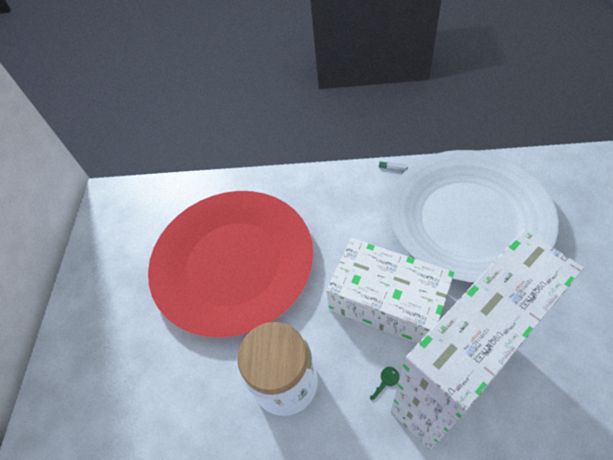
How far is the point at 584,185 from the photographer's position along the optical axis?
0.67 meters

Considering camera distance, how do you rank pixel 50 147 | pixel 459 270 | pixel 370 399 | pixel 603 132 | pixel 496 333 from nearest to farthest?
pixel 496 333 → pixel 370 399 → pixel 459 270 → pixel 50 147 → pixel 603 132

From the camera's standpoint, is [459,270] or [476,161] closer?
[459,270]

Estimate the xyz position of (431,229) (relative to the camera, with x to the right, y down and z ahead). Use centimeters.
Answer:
(17.8, -0.1, 64.8)

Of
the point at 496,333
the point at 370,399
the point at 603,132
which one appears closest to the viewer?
the point at 496,333

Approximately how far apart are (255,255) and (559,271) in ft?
1.30

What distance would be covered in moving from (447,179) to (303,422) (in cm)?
40.6

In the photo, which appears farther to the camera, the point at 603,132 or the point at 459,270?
the point at 603,132

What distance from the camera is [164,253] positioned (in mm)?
656

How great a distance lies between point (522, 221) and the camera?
2.093ft

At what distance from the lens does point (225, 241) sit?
672 mm

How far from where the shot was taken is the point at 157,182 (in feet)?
2.48

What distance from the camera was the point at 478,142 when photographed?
5.977ft

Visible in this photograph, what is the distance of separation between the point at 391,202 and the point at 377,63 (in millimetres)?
1496

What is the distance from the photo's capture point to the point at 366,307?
536 millimetres

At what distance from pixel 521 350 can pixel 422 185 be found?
10.49 inches

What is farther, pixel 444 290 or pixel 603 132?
pixel 603 132

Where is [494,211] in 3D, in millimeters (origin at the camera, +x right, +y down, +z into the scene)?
(272, -27, 654)

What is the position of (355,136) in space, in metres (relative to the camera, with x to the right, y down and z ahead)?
(0.205, -0.396, 1.908)

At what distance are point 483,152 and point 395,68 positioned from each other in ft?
4.73

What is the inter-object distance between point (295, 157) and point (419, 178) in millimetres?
1229

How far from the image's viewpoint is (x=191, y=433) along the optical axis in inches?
20.96

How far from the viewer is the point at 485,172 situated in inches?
26.95
